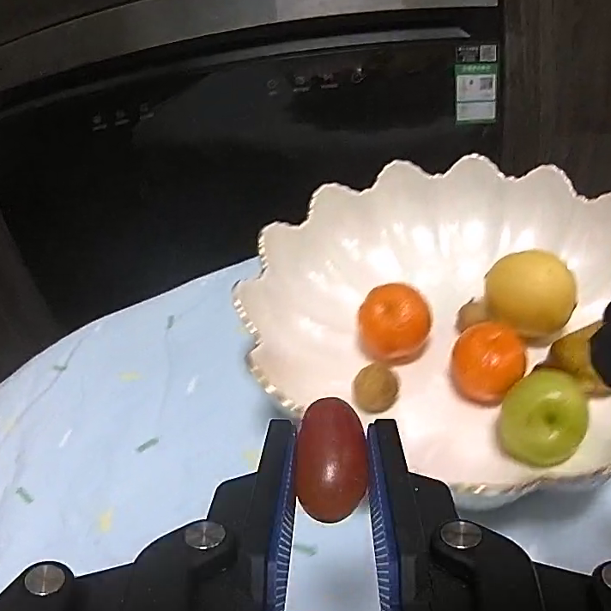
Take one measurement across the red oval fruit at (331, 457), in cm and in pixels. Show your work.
Actual span ≈ 3.0 cm
Edges: (331, 397), (331, 523)
Apparent span = 523 − 397 = 126 px
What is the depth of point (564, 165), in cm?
54.1
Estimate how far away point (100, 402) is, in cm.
33.5
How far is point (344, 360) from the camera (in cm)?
33.3
